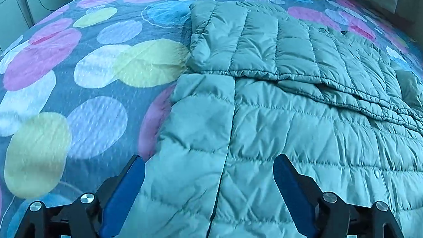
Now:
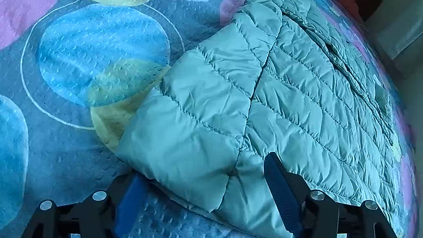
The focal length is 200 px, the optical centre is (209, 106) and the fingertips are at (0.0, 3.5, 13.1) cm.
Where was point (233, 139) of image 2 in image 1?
out of view
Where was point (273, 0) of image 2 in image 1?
[214, 67]
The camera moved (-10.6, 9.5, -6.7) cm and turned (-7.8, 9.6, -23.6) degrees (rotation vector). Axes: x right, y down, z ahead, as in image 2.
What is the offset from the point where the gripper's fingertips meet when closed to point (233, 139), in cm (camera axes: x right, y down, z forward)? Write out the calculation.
Same point in image 1: out of view, so can't triangulate
Depth by eye ≈ 13.3 cm
Right of the camera = (x - centre x) × depth / focal length = (233 - 209) × 13.3 / 200 = 1.6 cm
Down from the camera = (y - centre y) × depth / focal length = (139 - 106) × 13.3 / 200 = 2.2 cm
From the fingertips = (right, down, depth) - fingertips = (1.6, 2.2, 13.3) - (0.0, 3.5, 13.1) = (1.6, -1.3, 0.2) cm
Would the fingertips close on that exact spot? maybe
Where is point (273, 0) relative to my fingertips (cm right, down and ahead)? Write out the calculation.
Same point in image 1: (214, 67)
Lens distortion: too large to triangulate
Depth by eye ≈ 27.0 cm
Right of the camera ≈ 10.1 cm
Down from the camera ≈ -16.7 cm
From the fingertips = (right, down, depth) - fingertips = (10.1, -16.7, 27.0) - (0.0, 3.5, 13.1) = (10.1, -20.2, 13.9) cm
Would the fingertips close on that exact spot? no
